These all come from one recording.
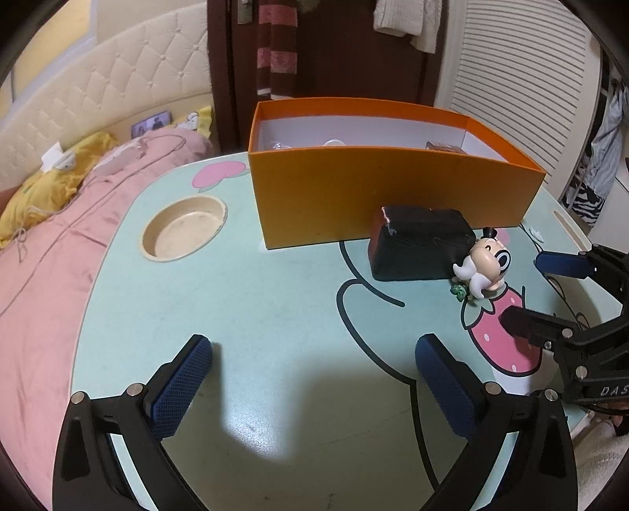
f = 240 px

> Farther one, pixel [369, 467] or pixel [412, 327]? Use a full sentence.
In terms of distance to the camera, between pixel [369, 467] and pixel [412, 327] the larger belongs to pixel [412, 327].
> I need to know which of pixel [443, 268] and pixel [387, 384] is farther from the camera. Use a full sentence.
Of pixel [443, 268] and pixel [387, 384], the more distant from the viewpoint is pixel [443, 268].
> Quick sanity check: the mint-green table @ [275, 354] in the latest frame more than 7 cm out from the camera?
yes
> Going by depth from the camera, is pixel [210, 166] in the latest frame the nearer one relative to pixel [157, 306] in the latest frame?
no
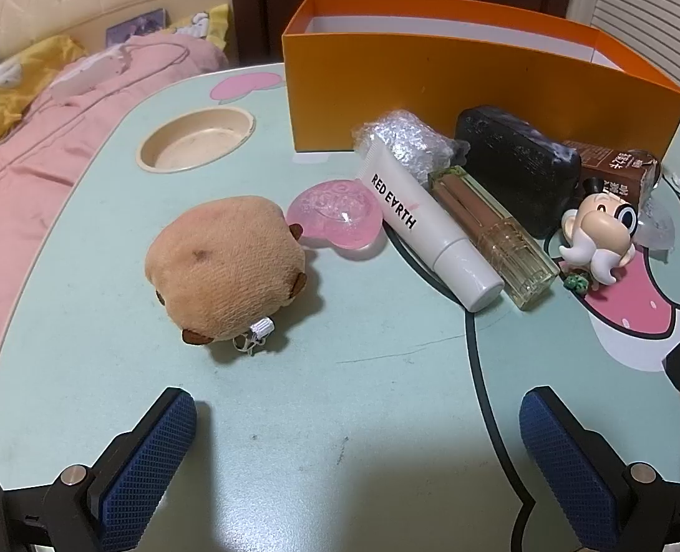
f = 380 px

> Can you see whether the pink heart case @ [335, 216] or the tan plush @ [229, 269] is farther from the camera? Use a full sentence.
Comparing the tan plush @ [229, 269] and the pink heart case @ [335, 216], the more distant object is the pink heart case.
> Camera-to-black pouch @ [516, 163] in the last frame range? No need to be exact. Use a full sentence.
The range from the camera to the black pouch @ [516, 163] in the last frame is 14 cm.
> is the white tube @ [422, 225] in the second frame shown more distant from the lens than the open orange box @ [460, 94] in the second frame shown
no
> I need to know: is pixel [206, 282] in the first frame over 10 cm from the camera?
yes
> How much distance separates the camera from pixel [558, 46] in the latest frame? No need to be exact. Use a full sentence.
From where the picture was taken, pixel [558, 46] in the latest frame is about 24 cm away.
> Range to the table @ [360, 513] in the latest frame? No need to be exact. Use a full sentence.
The depth of the table @ [360, 513] in the latest frame is 9 cm.
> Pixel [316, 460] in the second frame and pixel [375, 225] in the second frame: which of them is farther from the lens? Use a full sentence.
Of the two, pixel [316, 460] in the second frame and pixel [375, 225] in the second frame, the farther is pixel [375, 225] in the second frame.
